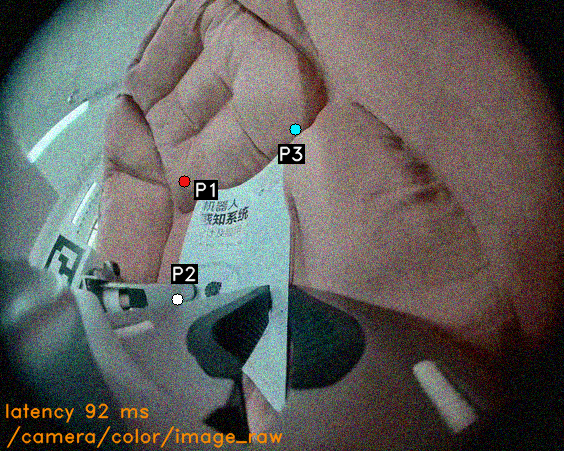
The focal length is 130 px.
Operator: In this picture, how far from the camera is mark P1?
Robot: 215 mm
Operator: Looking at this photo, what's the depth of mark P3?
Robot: 133 mm
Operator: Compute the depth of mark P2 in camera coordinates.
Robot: 105 mm
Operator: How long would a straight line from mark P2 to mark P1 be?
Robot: 204 mm
